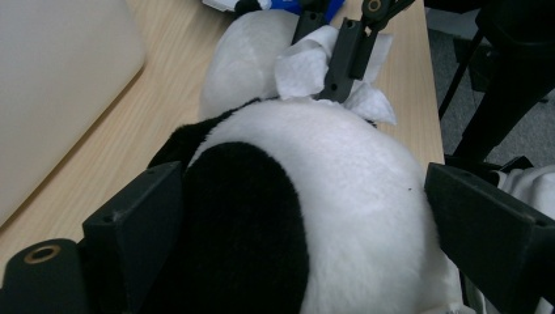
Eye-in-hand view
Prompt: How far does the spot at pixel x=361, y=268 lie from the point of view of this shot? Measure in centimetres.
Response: Somewhere near 7.3 centimetres.

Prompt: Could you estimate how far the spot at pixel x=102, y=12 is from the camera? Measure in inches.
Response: It's 9.0 inches away.

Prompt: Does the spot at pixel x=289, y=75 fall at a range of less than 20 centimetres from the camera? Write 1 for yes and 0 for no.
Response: 1

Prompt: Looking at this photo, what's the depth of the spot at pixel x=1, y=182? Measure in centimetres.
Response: Depth: 20.1 centimetres.

